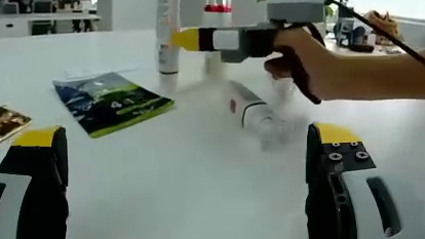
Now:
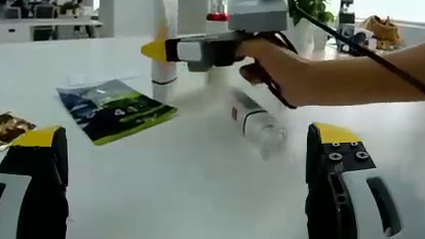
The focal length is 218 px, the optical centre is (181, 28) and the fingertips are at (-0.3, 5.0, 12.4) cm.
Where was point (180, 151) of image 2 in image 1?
[177, 144]
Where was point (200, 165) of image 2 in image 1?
[198, 158]
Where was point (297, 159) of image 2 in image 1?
[297, 152]
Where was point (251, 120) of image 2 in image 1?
[250, 112]
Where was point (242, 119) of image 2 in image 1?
[241, 111]
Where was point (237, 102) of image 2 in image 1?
[236, 94]
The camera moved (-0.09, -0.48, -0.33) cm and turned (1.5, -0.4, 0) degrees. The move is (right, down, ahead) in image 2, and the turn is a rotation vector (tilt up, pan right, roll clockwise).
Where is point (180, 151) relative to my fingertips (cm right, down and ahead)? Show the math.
Same point in image 1: (177, 144)
Lens distortion: too large to triangulate
Depth: about 18.8 cm
Right of the camera: about -0.2 cm
Down from the camera: about 12.0 cm
Offset = (right, down, depth) - fingertips = (-0.2, 12.0, 18.8) - (-0.3, 5.0, 12.4) = (0.1, 7.0, 6.4) cm
Between the fingers? no
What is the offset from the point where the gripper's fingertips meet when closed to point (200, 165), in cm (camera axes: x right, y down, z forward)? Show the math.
Same point in image 1: (198, 158)
Lens distortion: too large to triangulate
Depth: about 16.6 cm
Right of the camera: about 1.7 cm
Down from the camera: about 12.2 cm
Offset = (right, down, depth) - fingertips = (1.7, 12.2, 16.6) - (-0.3, 5.0, 12.4) = (2.0, 7.2, 4.2) cm
Between the fingers? no
